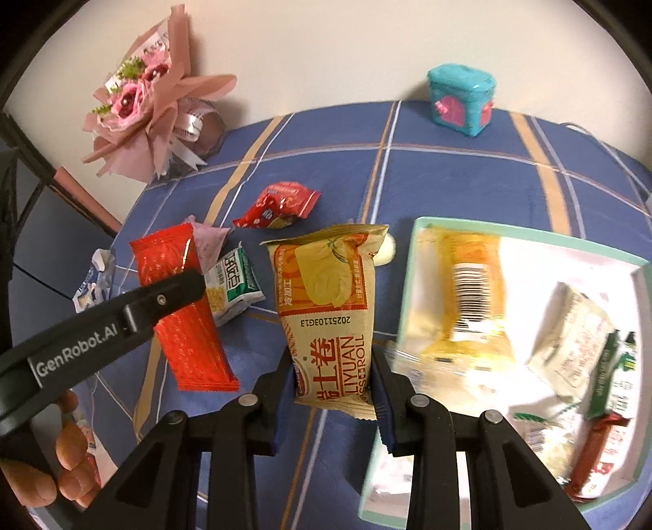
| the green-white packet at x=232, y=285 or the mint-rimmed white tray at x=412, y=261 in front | The mint-rimmed white tray |
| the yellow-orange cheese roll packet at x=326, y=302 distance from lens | 0.10 m |
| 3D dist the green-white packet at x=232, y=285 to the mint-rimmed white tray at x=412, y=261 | 0.16 m |
